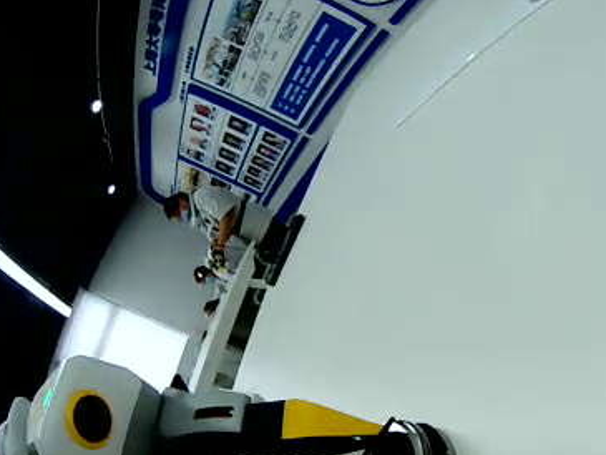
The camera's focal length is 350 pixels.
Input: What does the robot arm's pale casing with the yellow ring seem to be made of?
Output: It seems to be made of hard plastic or painted metal.
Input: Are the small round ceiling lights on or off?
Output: Switched on
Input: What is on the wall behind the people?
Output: Blue and white display panels with text and rows of pictures are on the wall behind them.
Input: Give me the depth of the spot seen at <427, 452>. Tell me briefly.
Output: Approximately 0.10 m.
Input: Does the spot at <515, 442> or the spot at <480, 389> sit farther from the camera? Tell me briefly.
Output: The spot at <480, 389> sits farther back.
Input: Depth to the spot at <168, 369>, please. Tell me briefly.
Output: 3.98 m.
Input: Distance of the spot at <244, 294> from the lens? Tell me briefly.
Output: Close to 2.14 m.
